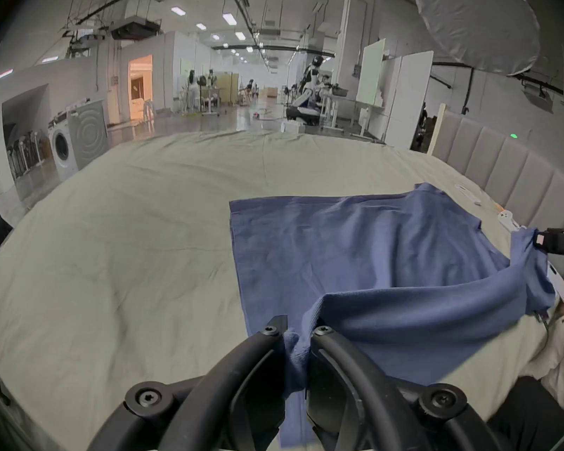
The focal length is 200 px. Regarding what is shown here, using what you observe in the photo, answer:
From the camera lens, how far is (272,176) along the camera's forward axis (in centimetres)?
45.5

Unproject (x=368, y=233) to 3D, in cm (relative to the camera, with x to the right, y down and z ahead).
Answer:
(14.2, 1.2, 31.0)

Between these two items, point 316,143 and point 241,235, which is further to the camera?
point 316,143

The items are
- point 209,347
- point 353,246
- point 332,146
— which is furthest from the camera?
point 332,146

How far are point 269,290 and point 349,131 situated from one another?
426.3 cm

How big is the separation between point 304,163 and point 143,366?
0.552 m

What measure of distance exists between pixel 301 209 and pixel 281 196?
50mm

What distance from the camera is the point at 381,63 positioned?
8.966 feet

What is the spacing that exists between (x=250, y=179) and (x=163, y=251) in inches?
9.87

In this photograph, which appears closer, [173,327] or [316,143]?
[173,327]

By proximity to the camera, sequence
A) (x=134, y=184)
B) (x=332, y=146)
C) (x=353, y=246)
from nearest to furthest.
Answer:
1. (x=353, y=246)
2. (x=134, y=184)
3. (x=332, y=146)

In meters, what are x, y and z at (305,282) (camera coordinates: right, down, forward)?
(0.028, 0.068, 0.231)

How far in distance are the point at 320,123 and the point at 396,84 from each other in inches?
73.54

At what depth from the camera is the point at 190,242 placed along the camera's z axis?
0.872 feet

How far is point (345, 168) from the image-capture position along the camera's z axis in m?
0.555

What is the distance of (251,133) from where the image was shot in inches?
31.08

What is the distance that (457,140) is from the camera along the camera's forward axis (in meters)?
0.794

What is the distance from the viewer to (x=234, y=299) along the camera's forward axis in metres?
0.205

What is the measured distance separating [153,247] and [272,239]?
0.175m

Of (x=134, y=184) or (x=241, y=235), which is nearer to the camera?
(x=241, y=235)

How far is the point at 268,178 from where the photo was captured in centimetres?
44.6

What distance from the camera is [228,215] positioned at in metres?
0.322

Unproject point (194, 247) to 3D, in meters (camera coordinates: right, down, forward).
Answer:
(-0.121, 0.029, 0.258)
